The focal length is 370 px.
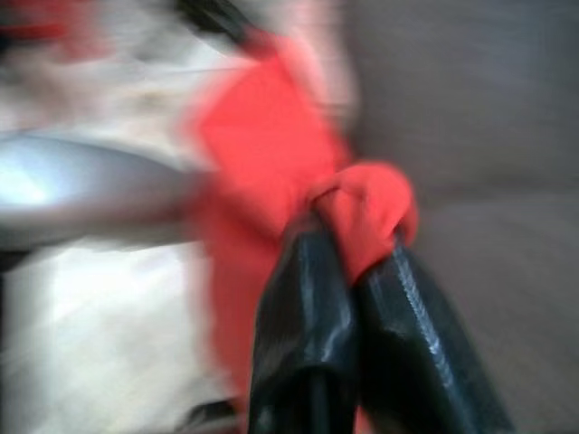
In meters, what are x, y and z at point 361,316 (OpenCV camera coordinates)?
(0.012, 0.018, 0.061)

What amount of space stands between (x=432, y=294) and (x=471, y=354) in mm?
11

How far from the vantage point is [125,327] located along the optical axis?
0.824 metres

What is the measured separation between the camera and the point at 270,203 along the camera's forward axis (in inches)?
4.01

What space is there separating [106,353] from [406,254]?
919 mm

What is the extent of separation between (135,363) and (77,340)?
0.144 metres

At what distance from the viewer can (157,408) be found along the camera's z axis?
2.539 ft

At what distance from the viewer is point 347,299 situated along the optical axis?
5.9 centimetres

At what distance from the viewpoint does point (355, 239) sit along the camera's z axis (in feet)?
0.220

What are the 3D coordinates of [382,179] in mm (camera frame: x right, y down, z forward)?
(19, -6, 75)

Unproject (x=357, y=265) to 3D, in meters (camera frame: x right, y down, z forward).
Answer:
(0.012, 0.010, 0.065)

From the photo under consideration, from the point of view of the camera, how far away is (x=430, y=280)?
0.063 meters

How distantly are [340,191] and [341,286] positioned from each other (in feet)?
0.072

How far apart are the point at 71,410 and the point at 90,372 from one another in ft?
0.258

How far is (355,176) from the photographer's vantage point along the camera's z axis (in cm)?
7.5

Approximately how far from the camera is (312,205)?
0.259ft

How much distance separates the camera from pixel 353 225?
0.225 ft
